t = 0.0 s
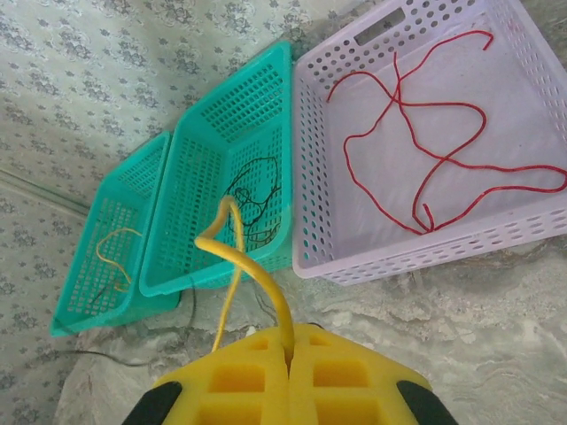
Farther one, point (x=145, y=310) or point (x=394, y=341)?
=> point (x=145, y=310)
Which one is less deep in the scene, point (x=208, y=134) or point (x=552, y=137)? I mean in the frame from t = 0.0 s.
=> point (x=552, y=137)
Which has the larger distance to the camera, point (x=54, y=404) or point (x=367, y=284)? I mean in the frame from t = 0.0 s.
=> point (x=54, y=404)
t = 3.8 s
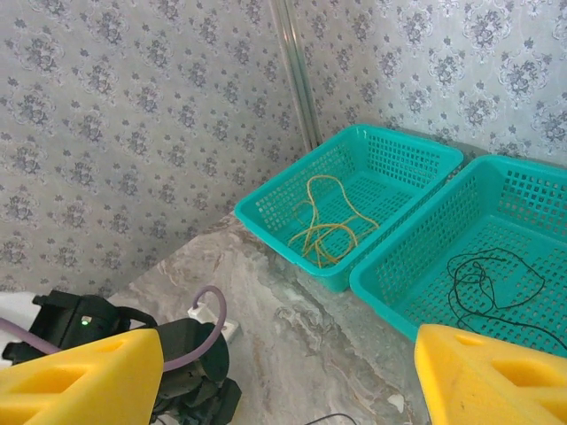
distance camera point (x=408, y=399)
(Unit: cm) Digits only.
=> 42.6
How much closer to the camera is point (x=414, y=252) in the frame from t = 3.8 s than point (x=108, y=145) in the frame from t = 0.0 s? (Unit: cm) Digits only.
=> 21.8
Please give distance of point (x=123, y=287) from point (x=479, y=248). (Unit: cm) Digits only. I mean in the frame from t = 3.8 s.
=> 67.5
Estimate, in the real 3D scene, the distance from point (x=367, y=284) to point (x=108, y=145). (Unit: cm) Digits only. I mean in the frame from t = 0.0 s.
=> 62.9
